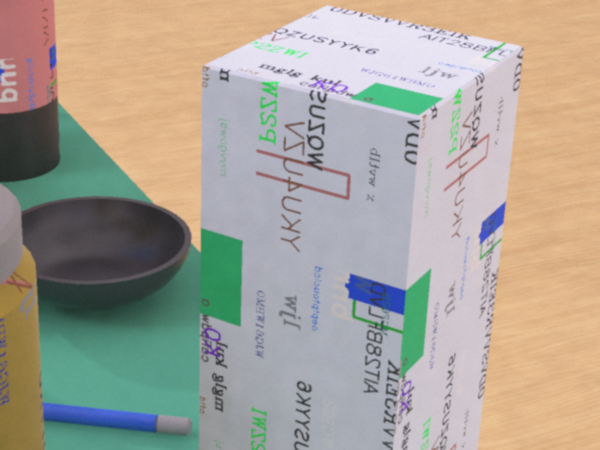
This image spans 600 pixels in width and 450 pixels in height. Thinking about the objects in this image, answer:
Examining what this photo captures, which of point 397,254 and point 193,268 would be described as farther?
point 193,268

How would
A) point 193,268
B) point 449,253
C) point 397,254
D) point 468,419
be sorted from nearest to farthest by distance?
point 397,254
point 449,253
point 468,419
point 193,268

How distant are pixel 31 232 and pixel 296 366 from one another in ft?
0.989

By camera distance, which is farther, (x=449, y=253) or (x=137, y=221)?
(x=137, y=221)

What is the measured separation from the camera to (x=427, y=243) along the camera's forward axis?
36.2 cm

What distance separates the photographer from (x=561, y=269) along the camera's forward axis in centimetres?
238.2

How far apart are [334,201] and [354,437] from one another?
0.232ft

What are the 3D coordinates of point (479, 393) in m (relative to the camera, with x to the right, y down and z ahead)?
(0.057, 0.053, 0.435)

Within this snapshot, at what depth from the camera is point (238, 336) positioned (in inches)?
15.47

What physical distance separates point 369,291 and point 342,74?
5.7 cm

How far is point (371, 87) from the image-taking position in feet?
1.159

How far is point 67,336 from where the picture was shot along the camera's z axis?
1.987ft

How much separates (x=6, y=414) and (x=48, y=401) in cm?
18.5

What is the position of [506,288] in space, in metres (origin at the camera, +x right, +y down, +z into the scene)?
(0.347, 0.106, 2.313)

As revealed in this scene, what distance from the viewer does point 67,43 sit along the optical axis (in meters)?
3.349

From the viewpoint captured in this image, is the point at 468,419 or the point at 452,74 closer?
the point at 452,74

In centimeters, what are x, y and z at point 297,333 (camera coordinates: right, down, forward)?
(-0.1, 3.0, 38.1)

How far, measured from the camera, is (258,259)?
0.379 metres

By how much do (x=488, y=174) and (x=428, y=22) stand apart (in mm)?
3280

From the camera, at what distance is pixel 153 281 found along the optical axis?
60.8 centimetres

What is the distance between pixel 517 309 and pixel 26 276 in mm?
1920

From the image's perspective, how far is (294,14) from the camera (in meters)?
3.629

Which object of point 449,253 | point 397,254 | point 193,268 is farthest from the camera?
point 193,268
